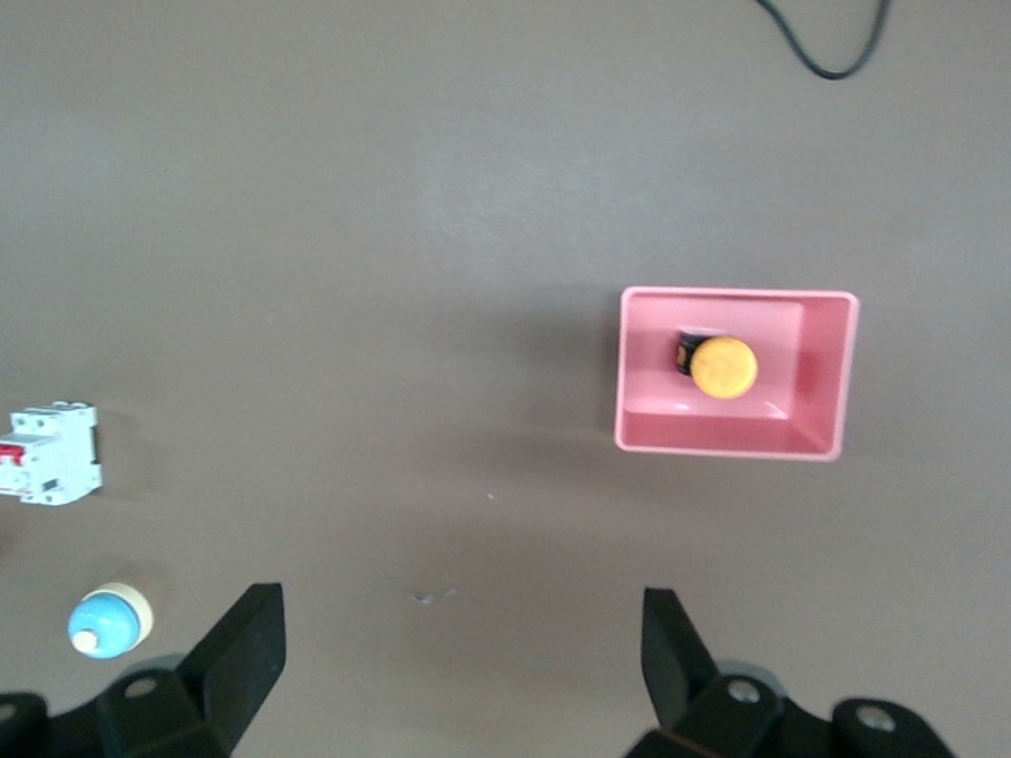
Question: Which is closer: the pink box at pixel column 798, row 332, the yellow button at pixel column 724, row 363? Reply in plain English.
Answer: Comparing how far the pink box at pixel column 798, row 332 and the yellow button at pixel column 724, row 363 are from the camera, the nearer is the yellow button.

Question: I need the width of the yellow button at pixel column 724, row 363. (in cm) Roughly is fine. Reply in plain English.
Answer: To grasp the yellow button at pixel column 724, row 363, the gripper must open about 4 centimeters.

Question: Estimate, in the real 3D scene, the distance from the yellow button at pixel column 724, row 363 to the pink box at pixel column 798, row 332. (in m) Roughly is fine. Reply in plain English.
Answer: A straight line from the yellow button at pixel column 724, row 363 to the pink box at pixel column 798, row 332 would be 0.11 meters long.

